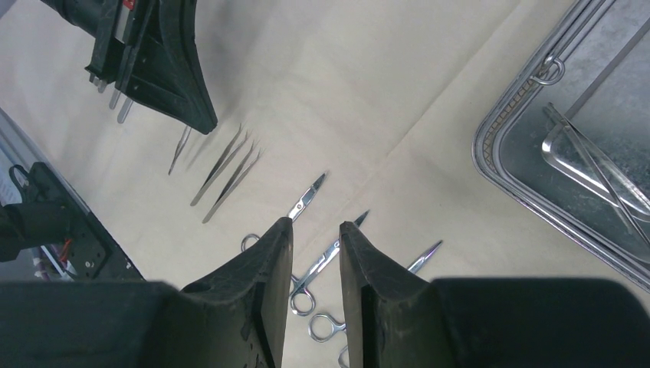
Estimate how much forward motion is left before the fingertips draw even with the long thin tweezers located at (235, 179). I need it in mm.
161 mm from the fingertips.
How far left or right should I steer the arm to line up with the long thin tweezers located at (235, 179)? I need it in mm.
Roughly 91 mm left.
